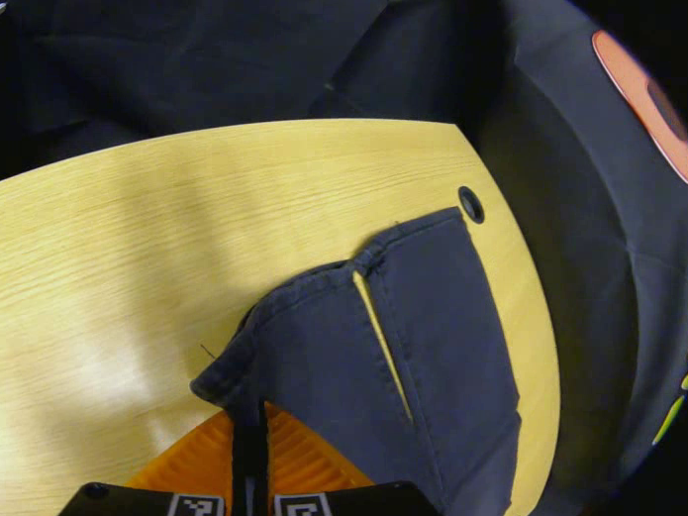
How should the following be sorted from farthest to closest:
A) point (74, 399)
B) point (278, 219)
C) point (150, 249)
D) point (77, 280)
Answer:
point (278, 219), point (150, 249), point (77, 280), point (74, 399)

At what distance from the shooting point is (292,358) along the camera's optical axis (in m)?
0.180

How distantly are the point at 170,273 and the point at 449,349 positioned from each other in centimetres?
23.8

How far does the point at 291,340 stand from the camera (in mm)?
183

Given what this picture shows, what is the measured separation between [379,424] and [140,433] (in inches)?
6.25

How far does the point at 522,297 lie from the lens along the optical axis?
0.404 meters

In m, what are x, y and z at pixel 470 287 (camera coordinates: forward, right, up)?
(0.315, 0.133, -0.032)

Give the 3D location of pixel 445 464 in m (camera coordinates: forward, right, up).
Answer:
(0.232, 0.113, -0.208)

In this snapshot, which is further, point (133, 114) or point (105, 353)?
point (133, 114)

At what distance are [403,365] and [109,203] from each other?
24.1 centimetres

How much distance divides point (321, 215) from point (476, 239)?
22.1cm

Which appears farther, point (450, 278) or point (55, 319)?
point (450, 278)

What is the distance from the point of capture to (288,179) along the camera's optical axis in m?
0.236

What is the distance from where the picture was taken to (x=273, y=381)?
0.168 meters

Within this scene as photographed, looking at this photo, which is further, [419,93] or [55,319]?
[419,93]

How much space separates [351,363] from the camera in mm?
202

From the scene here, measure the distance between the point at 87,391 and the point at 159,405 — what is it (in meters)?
0.041

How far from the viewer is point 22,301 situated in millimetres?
103

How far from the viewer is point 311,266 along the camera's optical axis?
218mm

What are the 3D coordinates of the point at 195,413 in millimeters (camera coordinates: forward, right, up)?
(141, -76, -98)

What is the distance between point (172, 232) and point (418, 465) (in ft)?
0.905

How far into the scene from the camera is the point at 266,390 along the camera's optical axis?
0.164 m

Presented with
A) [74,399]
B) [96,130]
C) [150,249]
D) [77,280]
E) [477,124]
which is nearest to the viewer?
[74,399]
